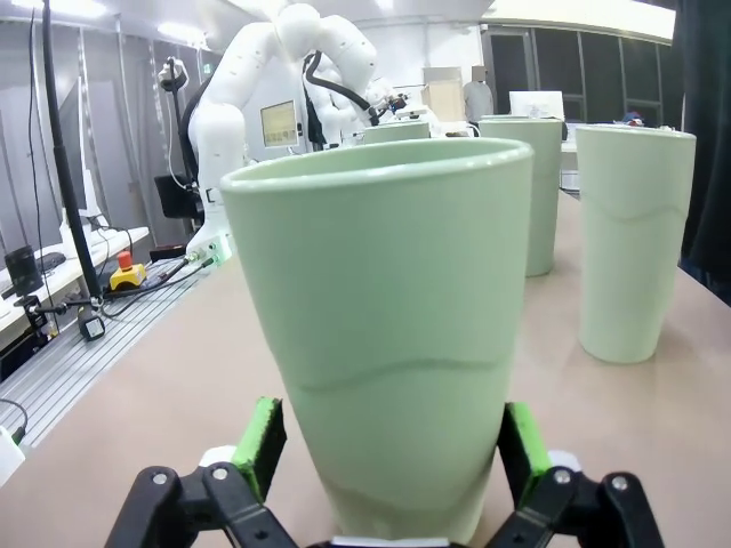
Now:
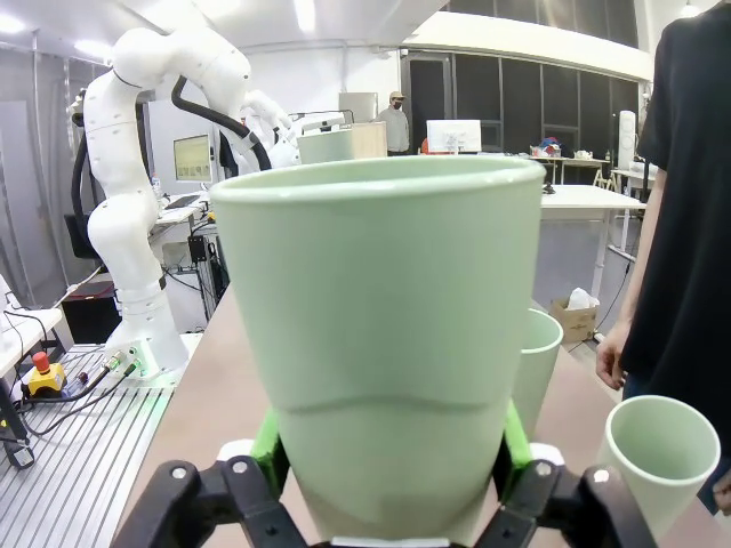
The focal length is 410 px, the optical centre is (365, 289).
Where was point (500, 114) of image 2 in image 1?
[582, 88]
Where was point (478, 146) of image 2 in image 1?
[561, 117]
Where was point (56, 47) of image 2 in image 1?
[140, 29]
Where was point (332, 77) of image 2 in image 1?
[415, 52]
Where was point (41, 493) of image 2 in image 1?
[104, 354]
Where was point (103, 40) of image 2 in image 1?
[185, 22]
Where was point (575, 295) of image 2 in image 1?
hidden
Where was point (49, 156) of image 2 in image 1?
[138, 130]
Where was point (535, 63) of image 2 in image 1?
[613, 36]
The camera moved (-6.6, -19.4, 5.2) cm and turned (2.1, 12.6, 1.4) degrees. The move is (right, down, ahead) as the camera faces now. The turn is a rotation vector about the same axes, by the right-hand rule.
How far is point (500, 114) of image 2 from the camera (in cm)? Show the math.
Same point in image 1: (582, 88)
Lens distortion: too large to triangulate
Depth by eye: about 546.8 cm
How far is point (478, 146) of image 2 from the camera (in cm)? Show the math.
Same point in image 1: (561, 117)
Lens distortion: too large to triangulate
Depth by eye: about 490.2 cm
